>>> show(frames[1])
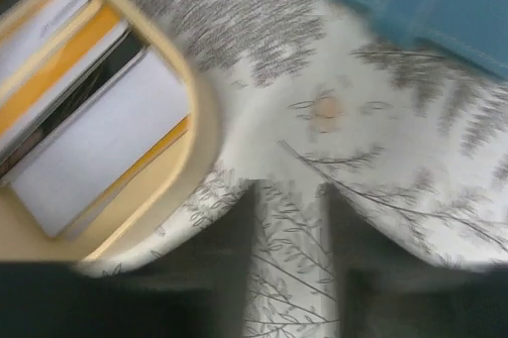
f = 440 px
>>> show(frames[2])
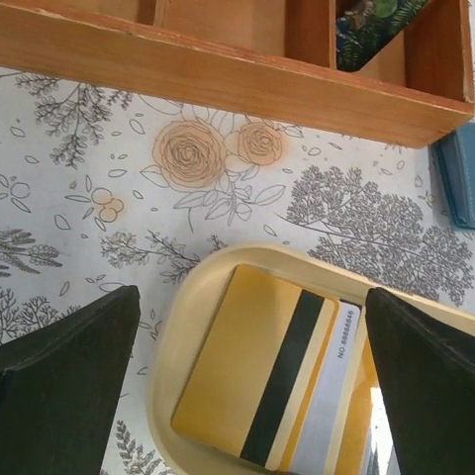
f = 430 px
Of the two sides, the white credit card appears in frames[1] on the left.
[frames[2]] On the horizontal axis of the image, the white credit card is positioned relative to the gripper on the right.
